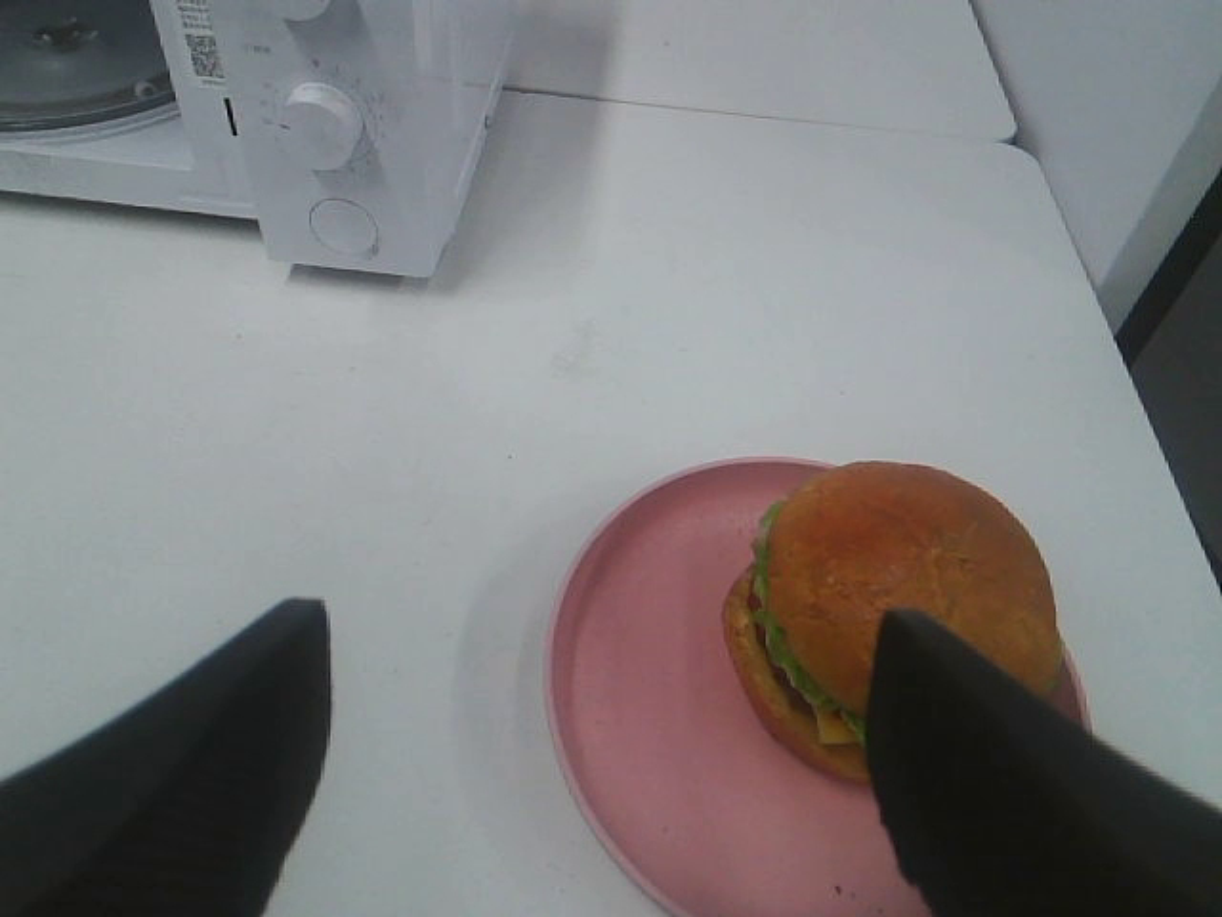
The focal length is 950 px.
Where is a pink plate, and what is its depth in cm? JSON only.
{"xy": [718, 822], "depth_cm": 34.4}
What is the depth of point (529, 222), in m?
0.591
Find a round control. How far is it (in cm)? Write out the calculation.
Location: (319, 119)
Edge pixels: (302, 162), (338, 91)
Apparent span = sqrt((338 - 302)**2 + (162 - 91)**2) = 80 px
True span ~ 3.9 cm
Distance from the camera = focal length * true span / apparent span = 950 * 3.9 / 80 = 46.3 cm
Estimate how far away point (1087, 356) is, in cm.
53.9
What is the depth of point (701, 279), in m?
0.564
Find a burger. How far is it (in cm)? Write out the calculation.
Location: (875, 535)
Edge pixels: (738, 677), (1030, 536)
Apparent span = sqrt((1030 - 738)**2 + (677 - 536)**2) = 324 px
True span ~ 11.8 cm
Distance from the camera = focal length * true span / apparent span = 950 * 11.8 / 324 = 34.6 cm
